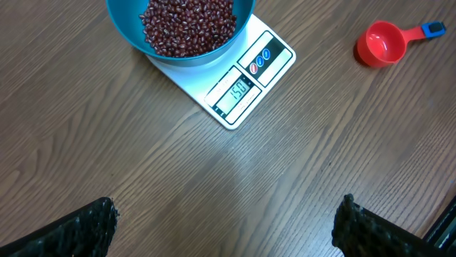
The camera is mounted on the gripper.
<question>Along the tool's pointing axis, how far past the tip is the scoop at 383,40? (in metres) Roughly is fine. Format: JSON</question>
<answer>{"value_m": 0.30}</answer>
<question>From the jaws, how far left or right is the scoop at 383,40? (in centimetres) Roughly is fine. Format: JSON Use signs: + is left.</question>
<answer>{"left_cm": -24}</answer>
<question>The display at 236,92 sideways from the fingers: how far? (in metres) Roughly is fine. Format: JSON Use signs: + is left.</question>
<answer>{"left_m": -0.01}</answer>
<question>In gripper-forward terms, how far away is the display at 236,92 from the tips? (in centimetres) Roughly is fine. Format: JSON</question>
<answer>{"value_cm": 25}</answer>
